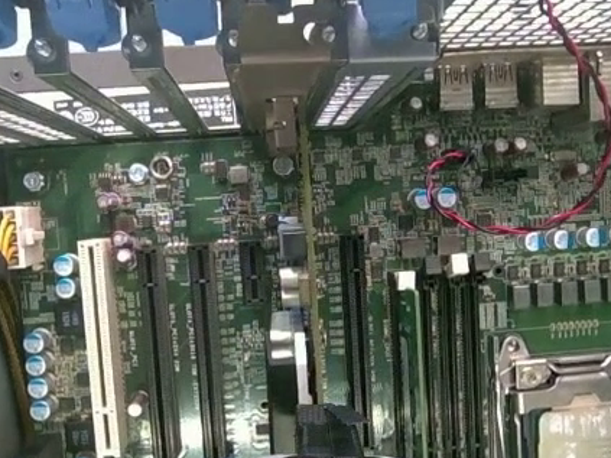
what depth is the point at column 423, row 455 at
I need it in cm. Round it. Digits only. 24
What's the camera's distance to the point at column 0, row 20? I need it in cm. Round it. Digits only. 11
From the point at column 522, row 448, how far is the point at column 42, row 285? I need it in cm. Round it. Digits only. 21
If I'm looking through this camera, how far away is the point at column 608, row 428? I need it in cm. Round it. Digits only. 24
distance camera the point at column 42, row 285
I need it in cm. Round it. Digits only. 23
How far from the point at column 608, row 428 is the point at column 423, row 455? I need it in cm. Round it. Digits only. 8
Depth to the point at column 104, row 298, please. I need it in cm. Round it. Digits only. 22
